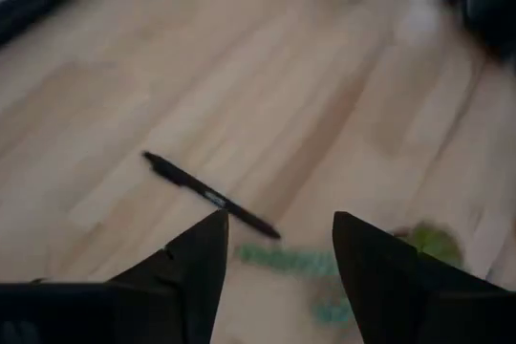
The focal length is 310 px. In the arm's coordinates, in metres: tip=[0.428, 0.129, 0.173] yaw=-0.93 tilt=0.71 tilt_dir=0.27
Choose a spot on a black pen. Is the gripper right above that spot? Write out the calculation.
Black pen: at (163, 167)
Going straight down, the gripper lands at: (210, 254)
Offset right in the image ~ -0.045 m
Offset up in the image ~ 0.071 m
Image right, in the arm's axes = (cos(yaw), sin(yaw)) = (cos(-0.93), sin(-0.93)) = (0.598, -0.802)
Image up, in the arm's axes = (-sin(yaw), cos(yaw)) = (0.802, 0.598)
Move = offset right * image right + offset up * image up = -0.045 * (0.598, -0.802) + 0.071 * (0.802, 0.598) = (0.030, 0.079) m
New position = tip + move = (0.428, 0.129) + (0.030, 0.079) = (0.458, 0.208) m
Length of the move = sqrt(0.030**2 + 0.079**2) = 0.085 m
Lined up (within 0.02 m)? 0.085 >= 0.02, so no
